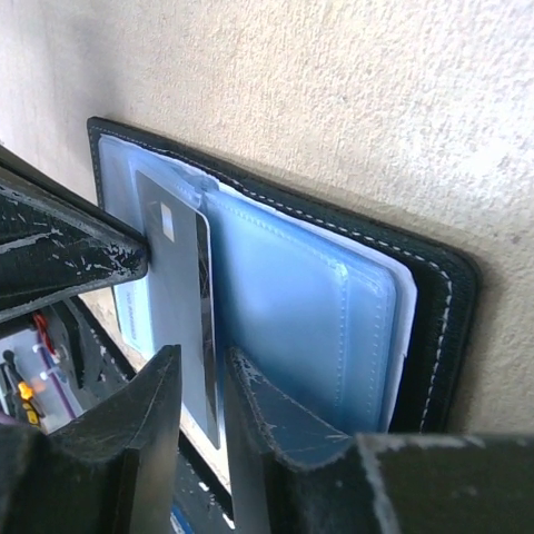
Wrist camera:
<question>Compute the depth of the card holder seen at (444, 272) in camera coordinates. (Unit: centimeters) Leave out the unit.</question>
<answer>8.2</answer>
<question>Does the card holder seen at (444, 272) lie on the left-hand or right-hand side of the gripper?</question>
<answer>right</answer>
